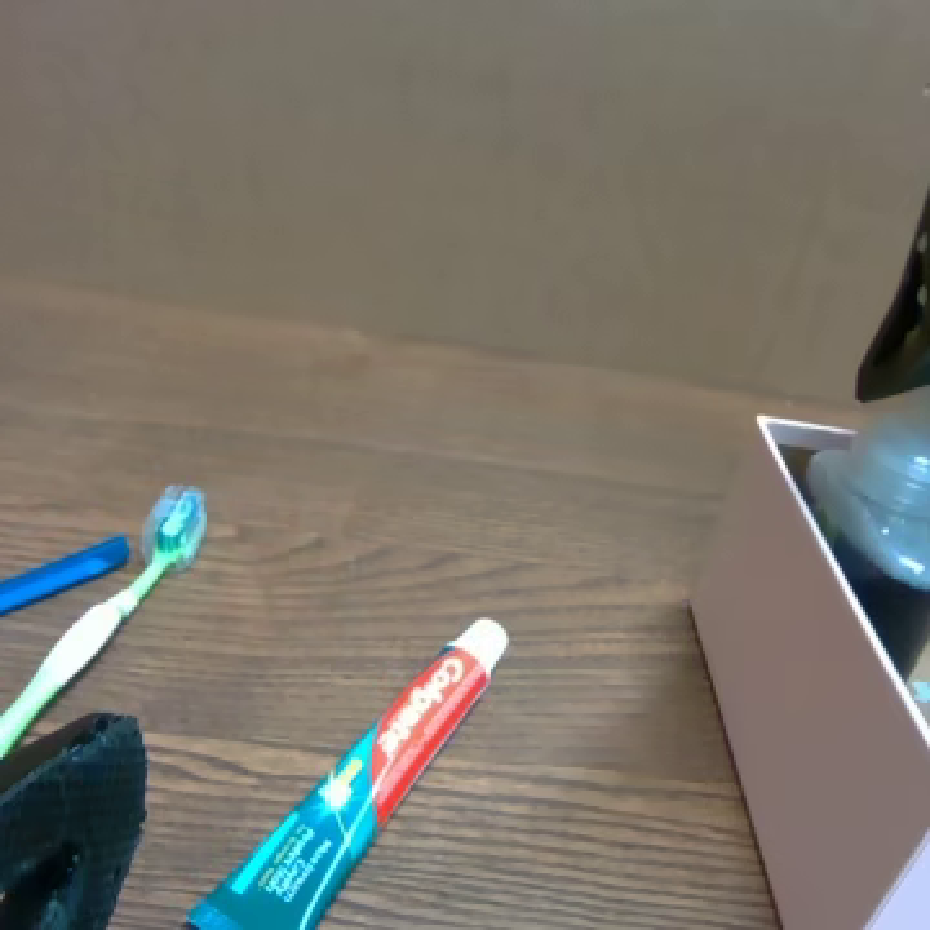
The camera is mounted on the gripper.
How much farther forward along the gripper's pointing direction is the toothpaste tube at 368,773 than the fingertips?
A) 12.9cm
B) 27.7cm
A) 12.9cm
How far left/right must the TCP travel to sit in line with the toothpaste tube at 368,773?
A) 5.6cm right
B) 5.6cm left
B) 5.6cm left
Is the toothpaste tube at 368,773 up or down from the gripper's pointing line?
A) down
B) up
A) down
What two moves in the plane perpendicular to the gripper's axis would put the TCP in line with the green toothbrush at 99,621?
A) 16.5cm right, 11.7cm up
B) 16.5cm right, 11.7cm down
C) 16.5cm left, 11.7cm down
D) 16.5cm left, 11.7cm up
C) 16.5cm left, 11.7cm down
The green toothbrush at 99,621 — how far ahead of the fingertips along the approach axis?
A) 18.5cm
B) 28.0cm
A) 18.5cm
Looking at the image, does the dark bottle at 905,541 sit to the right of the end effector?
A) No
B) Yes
B) Yes
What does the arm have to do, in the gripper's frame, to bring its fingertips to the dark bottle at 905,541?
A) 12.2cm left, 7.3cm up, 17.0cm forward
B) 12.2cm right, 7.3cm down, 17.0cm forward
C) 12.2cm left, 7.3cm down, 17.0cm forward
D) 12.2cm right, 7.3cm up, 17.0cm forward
B) 12.2cm right, 7.3cm down, 17.0cm forward
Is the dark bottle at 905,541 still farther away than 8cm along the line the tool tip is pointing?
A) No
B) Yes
B) Yes
